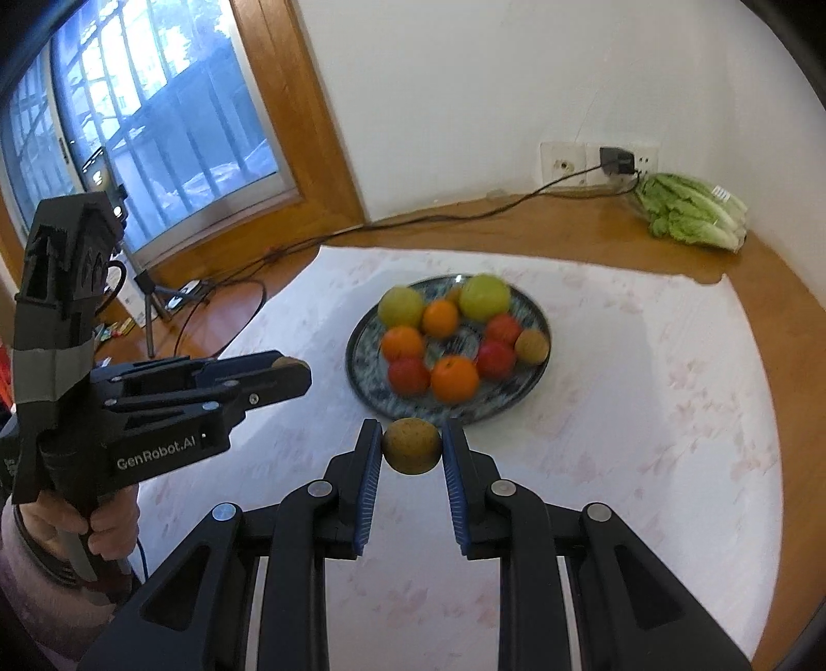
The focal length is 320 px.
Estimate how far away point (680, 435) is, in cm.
16.4
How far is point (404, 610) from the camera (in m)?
0.140
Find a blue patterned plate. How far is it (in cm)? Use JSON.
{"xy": [501, 394], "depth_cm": 22.6}
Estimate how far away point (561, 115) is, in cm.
39.7
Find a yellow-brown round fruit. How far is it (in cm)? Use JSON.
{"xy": [411, 447], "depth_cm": 10.9}
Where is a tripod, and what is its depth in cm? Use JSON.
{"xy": [149, 312], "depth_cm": 42.2}
